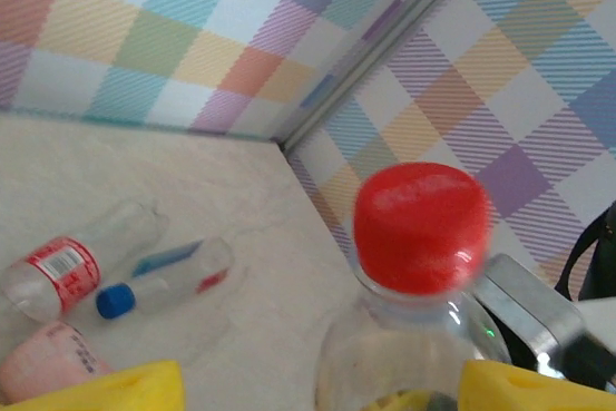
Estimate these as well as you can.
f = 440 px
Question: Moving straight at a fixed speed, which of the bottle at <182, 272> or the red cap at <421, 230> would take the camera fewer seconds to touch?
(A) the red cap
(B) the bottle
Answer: (A) the red cap

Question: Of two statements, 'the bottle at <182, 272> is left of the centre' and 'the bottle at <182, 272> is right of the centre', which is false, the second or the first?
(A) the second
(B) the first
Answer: (A) the second

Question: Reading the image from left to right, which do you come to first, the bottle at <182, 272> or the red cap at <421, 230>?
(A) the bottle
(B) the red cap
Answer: (A) the bottle

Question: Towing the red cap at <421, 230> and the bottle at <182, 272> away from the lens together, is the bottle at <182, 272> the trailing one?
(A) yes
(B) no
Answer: (B) no

